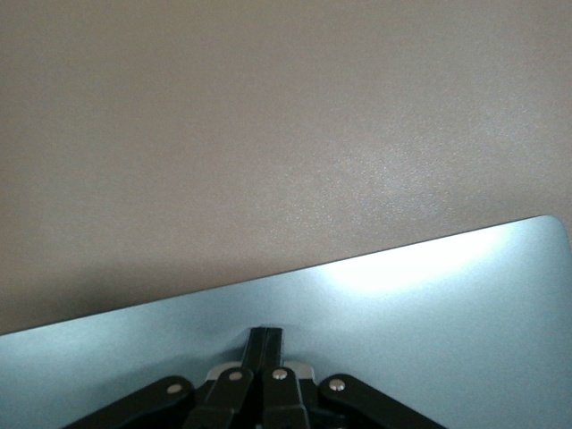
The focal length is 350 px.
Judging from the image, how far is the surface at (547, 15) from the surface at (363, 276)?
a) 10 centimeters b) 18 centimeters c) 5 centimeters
b)
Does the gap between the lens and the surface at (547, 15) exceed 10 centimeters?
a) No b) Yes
b)
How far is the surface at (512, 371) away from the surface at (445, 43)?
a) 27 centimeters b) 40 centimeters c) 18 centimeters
c)
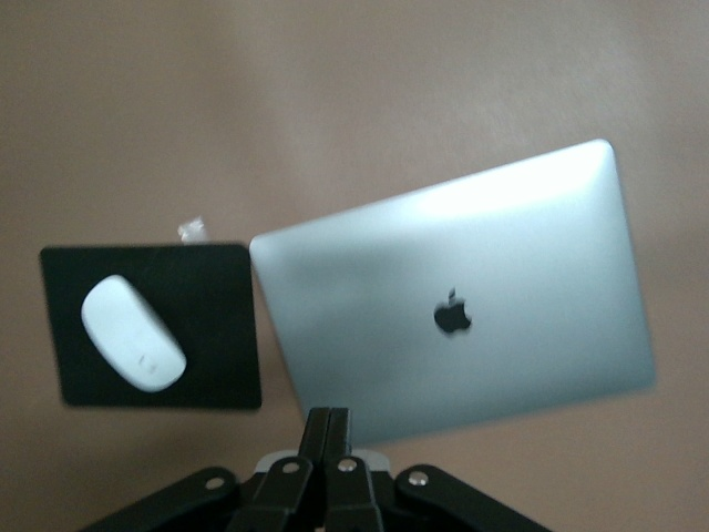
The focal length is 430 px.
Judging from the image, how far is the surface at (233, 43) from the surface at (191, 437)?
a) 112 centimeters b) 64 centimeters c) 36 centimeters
c)
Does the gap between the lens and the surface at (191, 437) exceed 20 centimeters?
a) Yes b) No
a)
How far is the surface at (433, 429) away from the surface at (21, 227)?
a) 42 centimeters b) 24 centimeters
a)
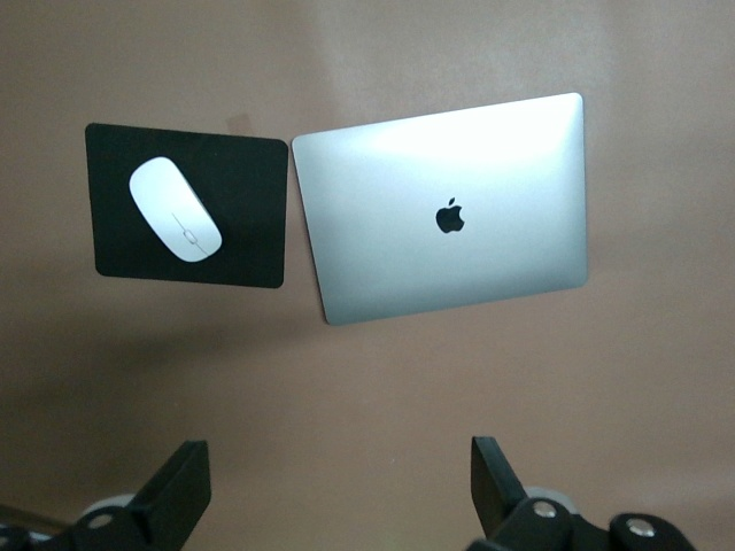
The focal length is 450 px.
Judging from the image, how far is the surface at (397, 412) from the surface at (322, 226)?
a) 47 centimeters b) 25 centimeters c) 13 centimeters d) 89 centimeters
b)
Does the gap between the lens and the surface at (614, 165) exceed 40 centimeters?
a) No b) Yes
b)
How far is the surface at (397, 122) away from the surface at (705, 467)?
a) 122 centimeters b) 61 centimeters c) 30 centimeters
b)
